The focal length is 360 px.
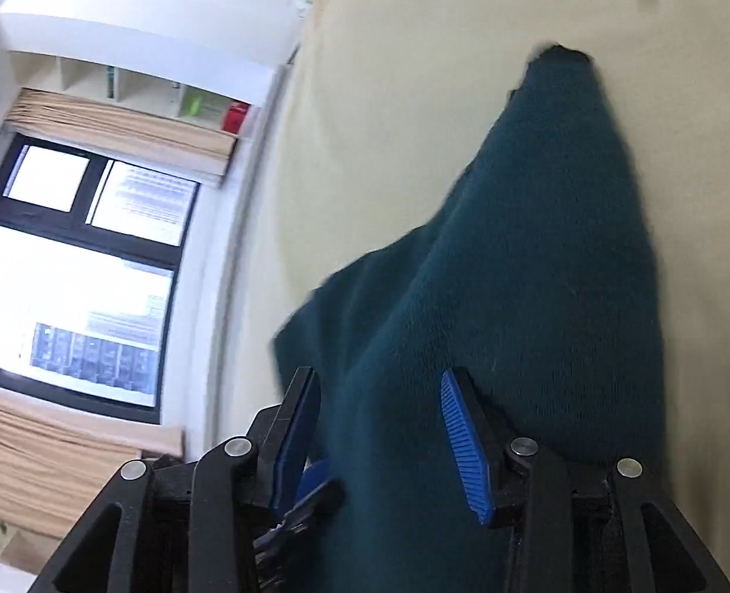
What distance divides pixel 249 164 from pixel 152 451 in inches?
68.37

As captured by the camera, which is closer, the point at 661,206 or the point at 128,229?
the point at 661,206

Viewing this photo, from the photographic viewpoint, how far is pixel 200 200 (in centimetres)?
237.7

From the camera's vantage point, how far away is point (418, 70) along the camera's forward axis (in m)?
0.291

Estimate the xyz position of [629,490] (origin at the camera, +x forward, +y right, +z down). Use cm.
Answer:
(5.8, 5.8, 4.4)

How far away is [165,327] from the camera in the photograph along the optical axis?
2.321 m

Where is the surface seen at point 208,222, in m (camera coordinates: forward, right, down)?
(2.391, -1.105, -0.512)

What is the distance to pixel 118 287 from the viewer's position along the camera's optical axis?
2.160 m

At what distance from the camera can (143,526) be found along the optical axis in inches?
2.12

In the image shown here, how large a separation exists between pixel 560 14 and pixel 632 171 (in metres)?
0.137

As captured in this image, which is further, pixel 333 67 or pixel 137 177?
pixel 137 177

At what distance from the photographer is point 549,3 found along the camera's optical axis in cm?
16.5

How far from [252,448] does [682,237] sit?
0.530 feet

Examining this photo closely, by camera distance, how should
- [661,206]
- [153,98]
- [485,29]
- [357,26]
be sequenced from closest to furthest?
[661,206] → [485,29] → [357,26] → [153,98]

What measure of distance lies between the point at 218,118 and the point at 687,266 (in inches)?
101.83

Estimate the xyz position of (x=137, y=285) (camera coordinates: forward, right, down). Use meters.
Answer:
(2.232, -1.606, -0.068)

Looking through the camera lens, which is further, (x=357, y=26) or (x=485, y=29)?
(x=357, y=26)

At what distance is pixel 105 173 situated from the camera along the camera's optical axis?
206.2 centimetres

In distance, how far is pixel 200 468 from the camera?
0.232ft

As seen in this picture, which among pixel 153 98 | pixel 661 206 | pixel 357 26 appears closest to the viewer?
pixel 661 206

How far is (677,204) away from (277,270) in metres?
0.454

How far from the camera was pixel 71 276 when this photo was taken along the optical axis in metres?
1.961
